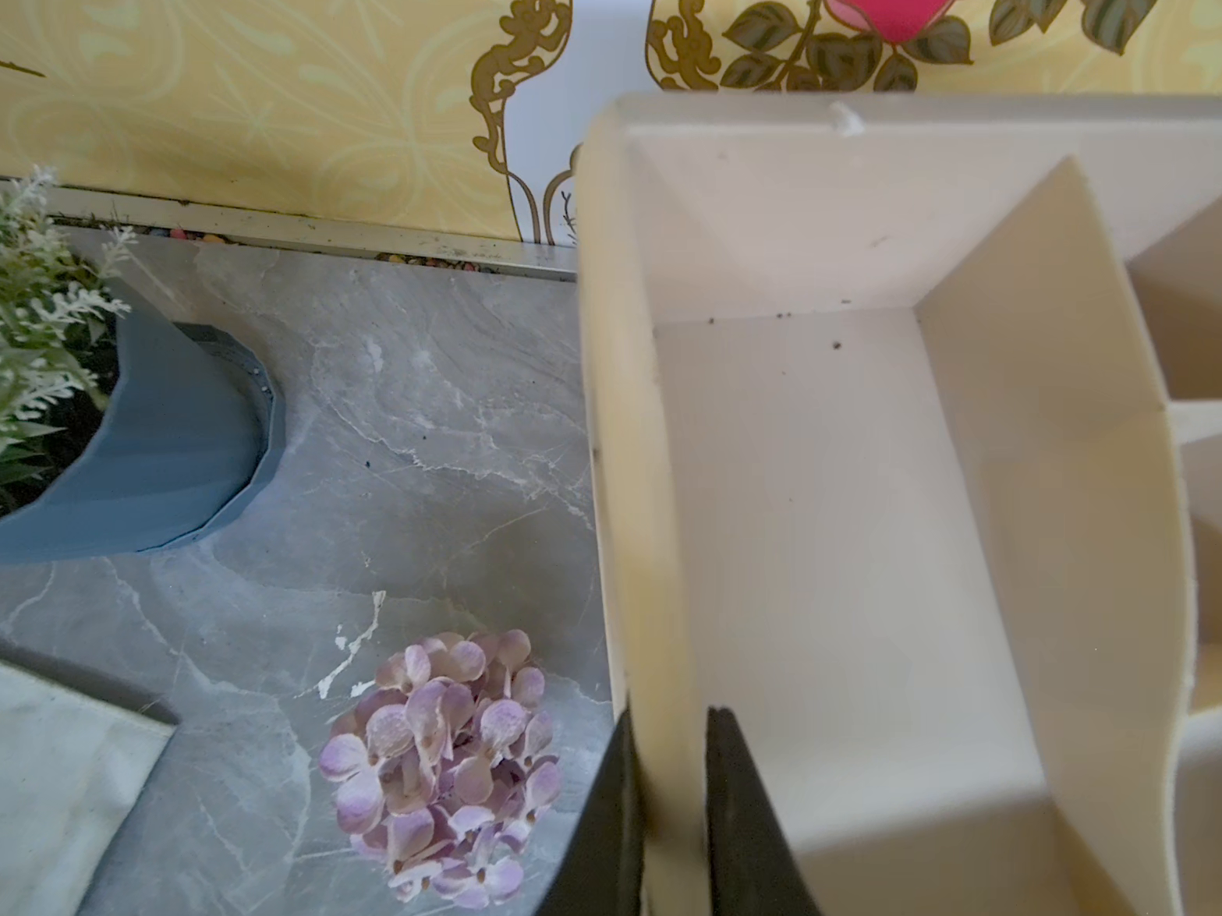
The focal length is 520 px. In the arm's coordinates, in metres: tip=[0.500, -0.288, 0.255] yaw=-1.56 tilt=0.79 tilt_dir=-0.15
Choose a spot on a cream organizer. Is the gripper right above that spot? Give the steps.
Cream organizer: at (942, 409)
Where the gripper would land: (669, 739)
Error right in the image ~ 0.090 m
Error up in the image ~ 0.076 m
Image right, in the arm's axes = (cos(yaw), sin(yaw)) = (cos(-1.56), sin(-1.56)) = (0.011, -1.000)
Image up, in the arm's axes = (-sin(yaw), cos(yaw)) = (1.000, 0.011)
Move = error right * image right + error up * image up = 0.090 * (0.011, -1.000) + 0.076 * (1.000, 0.011) = (0.077, -0.089) m
New position = tip + move = (0.500, -0.288) + (0.077, -0.089) = (0.577, -0.377) m
Length of the move = sqrt(0.077**2 + (-0.089)**2) = 0.118 m
Lined up (within 0.02 m)? 0.118 >= 0.02, so no
